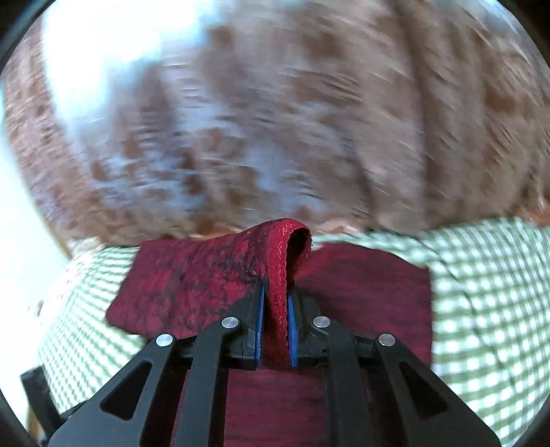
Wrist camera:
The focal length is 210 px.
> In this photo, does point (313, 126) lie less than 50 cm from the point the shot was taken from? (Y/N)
Y
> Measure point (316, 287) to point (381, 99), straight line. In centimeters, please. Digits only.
24.0
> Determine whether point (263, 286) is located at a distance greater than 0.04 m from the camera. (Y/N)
Y
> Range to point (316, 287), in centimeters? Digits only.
26.3
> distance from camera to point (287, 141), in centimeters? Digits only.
29.6
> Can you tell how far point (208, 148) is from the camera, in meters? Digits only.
0.301
